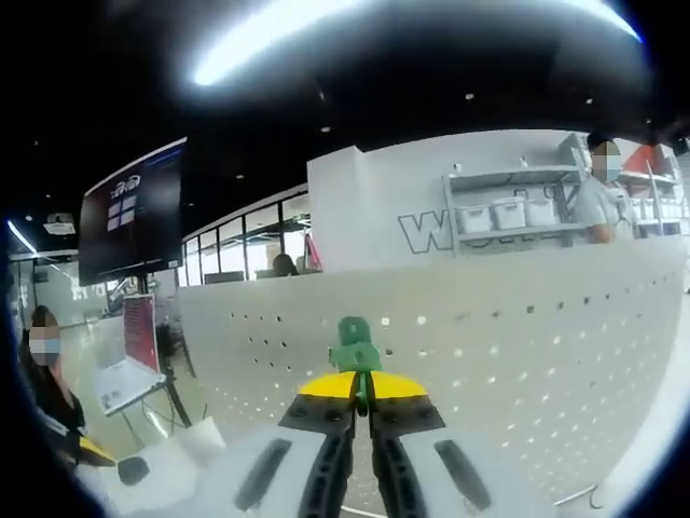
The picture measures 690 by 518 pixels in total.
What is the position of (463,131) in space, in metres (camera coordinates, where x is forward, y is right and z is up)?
(2.301, 1.307, 1.690)

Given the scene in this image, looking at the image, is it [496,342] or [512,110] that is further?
[512,110]

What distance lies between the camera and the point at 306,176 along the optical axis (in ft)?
11.188

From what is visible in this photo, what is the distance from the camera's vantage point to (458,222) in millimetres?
1842

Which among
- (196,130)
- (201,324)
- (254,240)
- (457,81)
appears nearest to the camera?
(201,324)

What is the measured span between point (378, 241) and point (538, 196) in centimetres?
206.3

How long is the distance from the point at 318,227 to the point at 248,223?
2.371m

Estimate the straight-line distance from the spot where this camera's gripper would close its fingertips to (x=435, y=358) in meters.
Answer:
0.049

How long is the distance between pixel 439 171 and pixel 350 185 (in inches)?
42.96

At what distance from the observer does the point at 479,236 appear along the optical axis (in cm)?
178.0

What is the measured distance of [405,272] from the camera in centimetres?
15.3

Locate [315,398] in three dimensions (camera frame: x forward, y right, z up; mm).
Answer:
(75, -17, -50)

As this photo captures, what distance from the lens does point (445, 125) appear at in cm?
227.0

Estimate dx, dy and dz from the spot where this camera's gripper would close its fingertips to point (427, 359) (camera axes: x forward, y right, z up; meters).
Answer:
(0.022, 0.038, -0.013)

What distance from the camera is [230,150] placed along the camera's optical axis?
230.4cm

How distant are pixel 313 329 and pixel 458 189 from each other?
7.853ft

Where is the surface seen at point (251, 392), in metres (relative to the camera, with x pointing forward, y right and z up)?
(0.231, -0.135, -0.159)

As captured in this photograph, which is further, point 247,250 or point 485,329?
point 247,250

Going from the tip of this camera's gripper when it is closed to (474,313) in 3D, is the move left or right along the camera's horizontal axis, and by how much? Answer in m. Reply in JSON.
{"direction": "right", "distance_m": 0.066}

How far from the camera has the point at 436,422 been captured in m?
0.062

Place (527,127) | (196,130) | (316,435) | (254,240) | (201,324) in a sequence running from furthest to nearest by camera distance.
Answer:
(254,240) → (527,127) → (196,130) → (201,324) → (316,435)

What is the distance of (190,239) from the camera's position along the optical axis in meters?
5.101

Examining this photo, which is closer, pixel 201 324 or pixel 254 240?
pixel 201 324

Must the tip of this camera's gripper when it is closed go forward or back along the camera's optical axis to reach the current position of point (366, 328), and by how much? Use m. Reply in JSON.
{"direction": "forward", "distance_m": 0.038}

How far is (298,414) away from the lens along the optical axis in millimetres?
63
